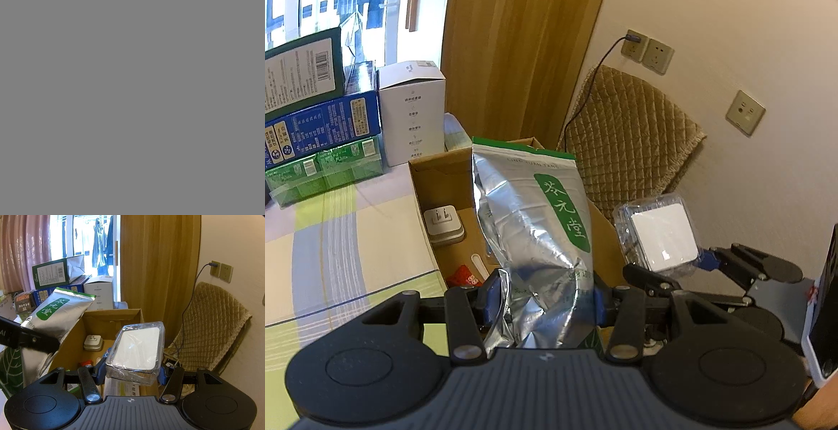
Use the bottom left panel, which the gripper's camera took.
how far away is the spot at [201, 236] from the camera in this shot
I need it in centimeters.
Around 58.4 cm.
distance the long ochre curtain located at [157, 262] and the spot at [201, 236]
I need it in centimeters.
approx 36.2 cm
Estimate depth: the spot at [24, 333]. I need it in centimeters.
That's 9.8 cm.
